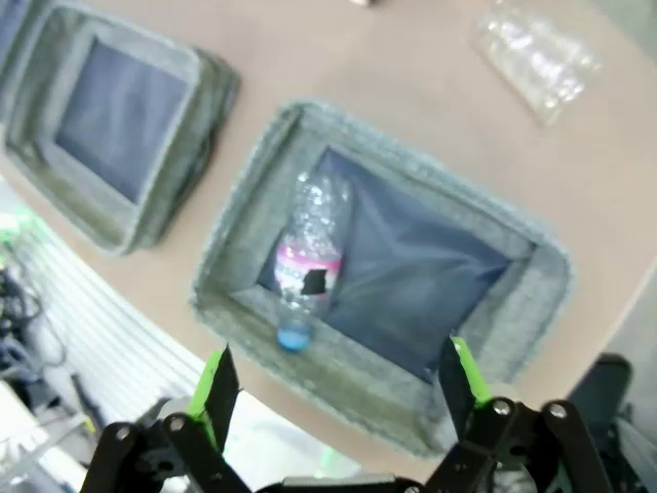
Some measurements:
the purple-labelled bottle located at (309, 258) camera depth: 32.5 cm
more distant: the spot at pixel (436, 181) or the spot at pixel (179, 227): the spot at pixel (179, 227)
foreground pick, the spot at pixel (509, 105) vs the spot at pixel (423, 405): the spot at pixel (509, 105)
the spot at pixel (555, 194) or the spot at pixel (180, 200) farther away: the spot at pixel (180, 200)
